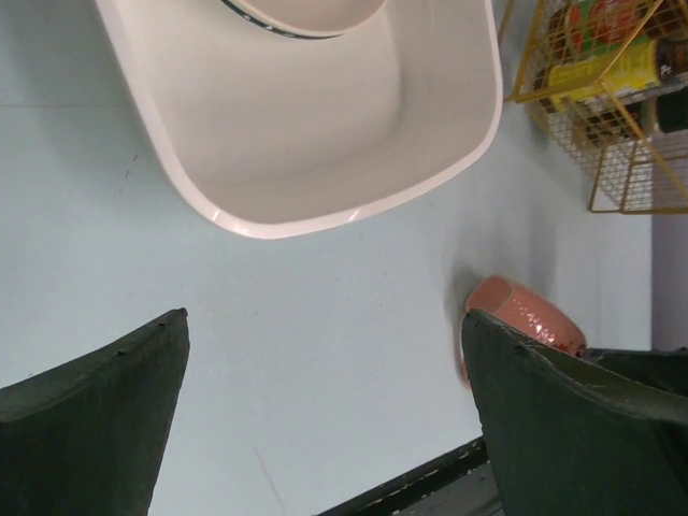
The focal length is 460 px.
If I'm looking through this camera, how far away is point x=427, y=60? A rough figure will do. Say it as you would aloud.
fifteen inches
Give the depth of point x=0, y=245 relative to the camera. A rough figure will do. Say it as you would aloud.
nine inches
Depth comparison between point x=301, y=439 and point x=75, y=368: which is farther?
point x=301, y=439
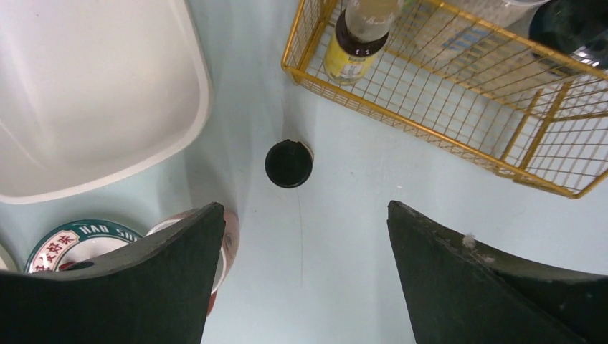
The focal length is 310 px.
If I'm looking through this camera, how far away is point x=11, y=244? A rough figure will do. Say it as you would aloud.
sixteen inches
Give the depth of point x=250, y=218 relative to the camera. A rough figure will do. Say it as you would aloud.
fifteen inches
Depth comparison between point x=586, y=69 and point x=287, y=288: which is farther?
point x=287, y=288
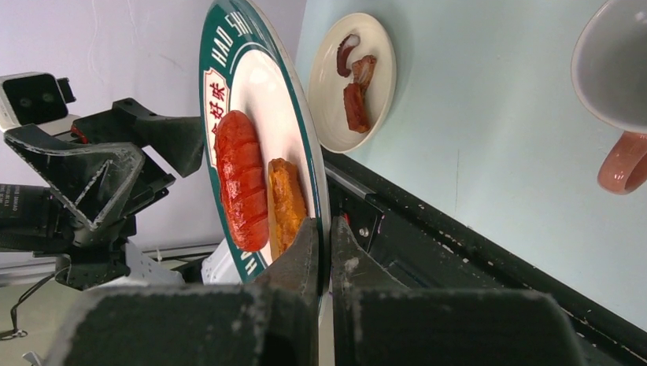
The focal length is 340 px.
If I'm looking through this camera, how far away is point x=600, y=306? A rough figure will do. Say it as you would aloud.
ten inches
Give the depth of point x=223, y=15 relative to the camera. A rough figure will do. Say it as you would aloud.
seven inches
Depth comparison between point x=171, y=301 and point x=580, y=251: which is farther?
point x=580, y=251
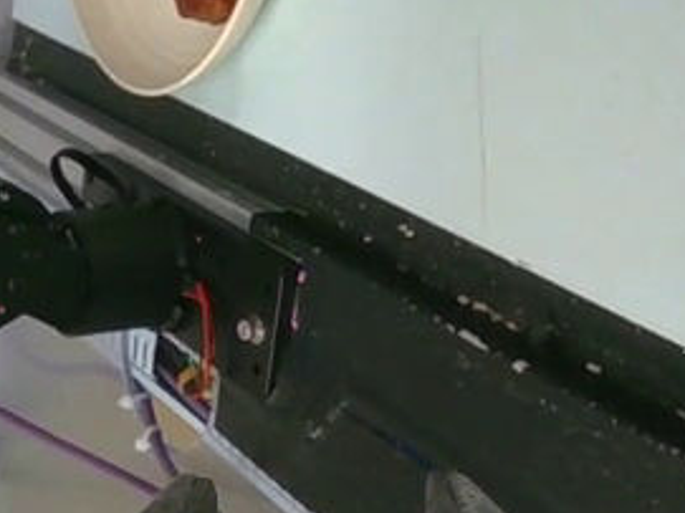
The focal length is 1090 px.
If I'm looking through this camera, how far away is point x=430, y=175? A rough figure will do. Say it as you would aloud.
seventeen inches
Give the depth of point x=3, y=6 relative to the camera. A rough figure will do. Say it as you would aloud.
thirty-one inches
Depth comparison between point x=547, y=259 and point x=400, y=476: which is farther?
point x=400, y=476
